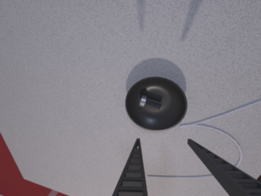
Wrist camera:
Does the point at column 214, row 131 appear closer to the camera than the point at column 187, row 30 in this picture?
(a) No
(b) Yes
(a)
I'd like the distance from the camera to the bolt at column 151, row 103.
(a) 0.221 m
(b) 0.371 m
(c) 0.132 m
(a)
The bowl at column 159, row 95 is how far from the camera?
(a) 0.439 m
(b) 0.227 m
(b)
For this image, is the point at column 3, row 17 less than 0.11 m away from the camera?
(a) No
(b) Yes
(a)
